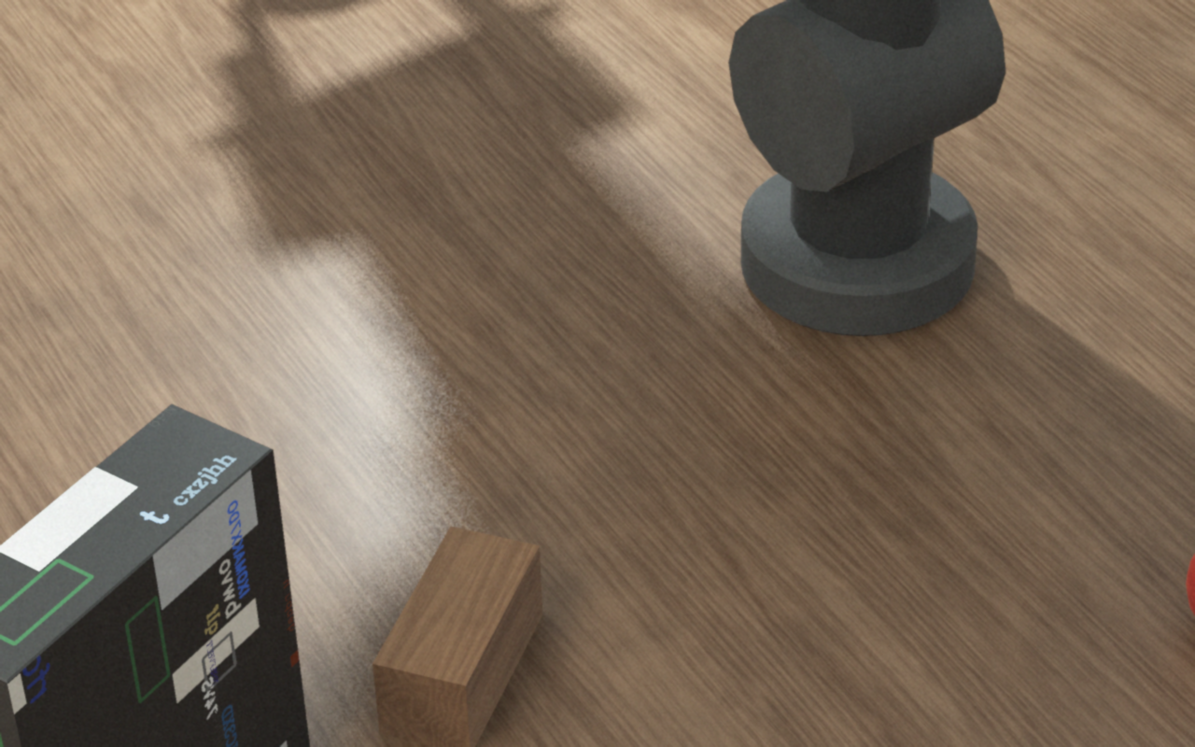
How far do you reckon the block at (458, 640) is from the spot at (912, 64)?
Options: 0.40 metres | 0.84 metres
0.40 metres
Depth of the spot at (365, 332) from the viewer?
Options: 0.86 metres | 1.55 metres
1.55 metres
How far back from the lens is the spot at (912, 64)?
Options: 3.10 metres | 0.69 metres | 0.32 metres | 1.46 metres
1.46 metres
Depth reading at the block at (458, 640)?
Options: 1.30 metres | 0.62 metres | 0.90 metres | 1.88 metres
1.30 metres
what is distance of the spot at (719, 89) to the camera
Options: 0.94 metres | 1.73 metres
1.73 metres
